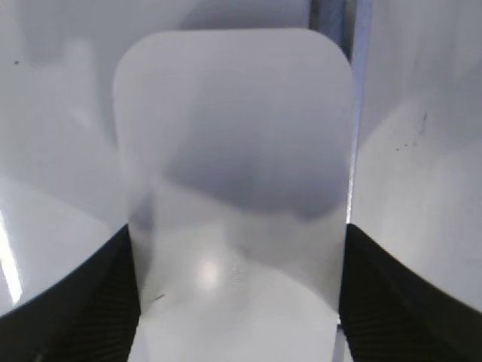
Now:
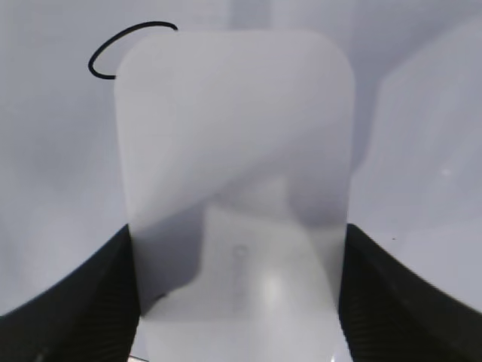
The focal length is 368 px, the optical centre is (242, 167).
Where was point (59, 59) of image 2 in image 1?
out of view
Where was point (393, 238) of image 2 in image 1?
[77, 76]
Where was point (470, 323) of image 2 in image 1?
on the gripper
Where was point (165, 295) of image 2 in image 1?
moved
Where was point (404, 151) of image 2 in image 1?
out of view
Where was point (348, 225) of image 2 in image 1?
on the gripper
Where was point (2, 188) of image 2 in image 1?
out of view
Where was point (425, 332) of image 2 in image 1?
on the gripper
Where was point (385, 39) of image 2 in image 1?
out of view
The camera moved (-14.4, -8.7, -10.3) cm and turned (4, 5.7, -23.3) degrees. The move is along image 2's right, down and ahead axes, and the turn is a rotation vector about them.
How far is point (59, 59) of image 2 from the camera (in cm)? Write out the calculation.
Match in image 1: out of view, so can't triangulate
Depth: about 18.9 cm
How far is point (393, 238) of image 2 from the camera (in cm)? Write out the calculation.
Match in image 1: (77, 76)
Lens distortion: small
Corrected for the turn = (77, 76) rotated by (-4, -5.7, 23.3) degrees = (83, 33)
Shift in x = 83 - 393 = -310 px
Pixels from centre = 83 - 242 = -159 px
Depth = (focal length * move right - pixels from centre * move ahead) / shift = (368 * (-14.4) - (-159) * (-10.3)) / (-310) = (-5299.2 - 1637.7) / (-310) = -6936.9 / (-310) = 22.4 cm
